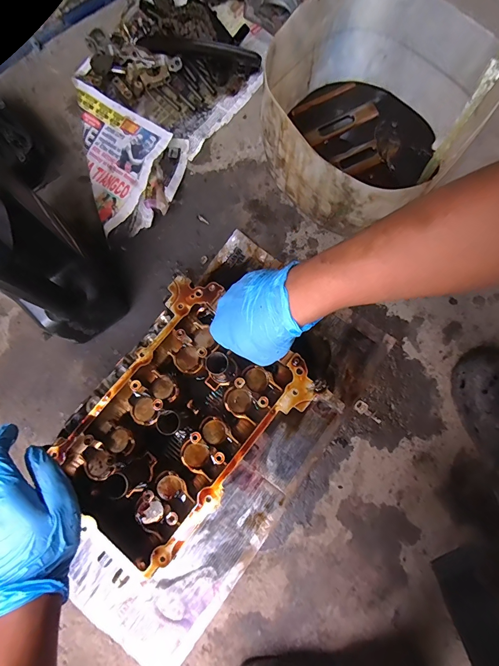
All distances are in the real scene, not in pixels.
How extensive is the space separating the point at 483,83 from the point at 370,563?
665 millimetres

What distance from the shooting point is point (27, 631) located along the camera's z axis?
0.799 ft

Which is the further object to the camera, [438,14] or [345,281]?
[438,14]

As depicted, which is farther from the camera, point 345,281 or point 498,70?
point 498,70

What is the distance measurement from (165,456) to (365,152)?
0.587m

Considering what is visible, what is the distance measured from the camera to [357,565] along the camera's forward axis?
1.559ft

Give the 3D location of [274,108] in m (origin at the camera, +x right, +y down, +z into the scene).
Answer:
(0.033, -0.290, 0.447)

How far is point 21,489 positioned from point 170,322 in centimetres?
23.0

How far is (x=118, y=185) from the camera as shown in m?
0.580

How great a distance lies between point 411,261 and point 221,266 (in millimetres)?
382

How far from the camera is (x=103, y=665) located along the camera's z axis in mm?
462

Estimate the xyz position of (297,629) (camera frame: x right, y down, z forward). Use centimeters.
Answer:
(6.5, 39.6, 46.2)

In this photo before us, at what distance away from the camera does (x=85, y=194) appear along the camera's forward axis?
599 millimetres

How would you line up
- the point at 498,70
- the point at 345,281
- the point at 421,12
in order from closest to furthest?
the point at 345,281, the point at 498,70, the point at 421,12

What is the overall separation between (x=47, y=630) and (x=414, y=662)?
1.517 feet

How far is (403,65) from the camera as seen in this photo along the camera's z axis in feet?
1.866

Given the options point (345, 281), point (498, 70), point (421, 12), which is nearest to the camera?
point (345, 281)

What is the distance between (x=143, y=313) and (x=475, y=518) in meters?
0.576

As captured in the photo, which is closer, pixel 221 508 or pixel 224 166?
pixel 221 508

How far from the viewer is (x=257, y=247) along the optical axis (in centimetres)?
58.0

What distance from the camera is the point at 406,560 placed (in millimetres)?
475

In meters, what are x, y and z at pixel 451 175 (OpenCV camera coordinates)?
(0.381, -0.297, 0.650)

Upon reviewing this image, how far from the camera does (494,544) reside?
1.532 ft
